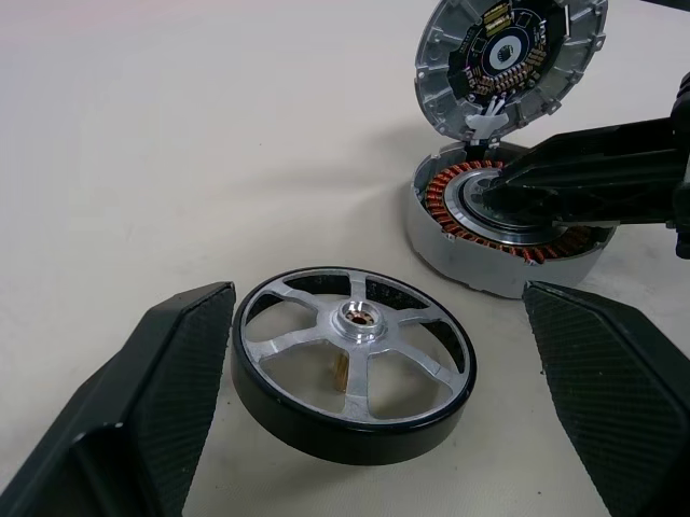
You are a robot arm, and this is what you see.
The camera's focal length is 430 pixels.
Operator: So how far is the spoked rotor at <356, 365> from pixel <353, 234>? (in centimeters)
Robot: About 8.9 centimeters.
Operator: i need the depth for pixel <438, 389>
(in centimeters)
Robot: About 15.2 centimeters.
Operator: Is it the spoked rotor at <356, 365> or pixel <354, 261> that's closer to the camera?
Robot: The spoked rotor at <356, 365>.
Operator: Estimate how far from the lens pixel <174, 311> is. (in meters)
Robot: About 0.075 meters.
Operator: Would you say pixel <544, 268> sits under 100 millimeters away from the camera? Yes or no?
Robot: No.
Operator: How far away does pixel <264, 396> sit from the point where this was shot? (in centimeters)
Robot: About 11.3 centimeters.
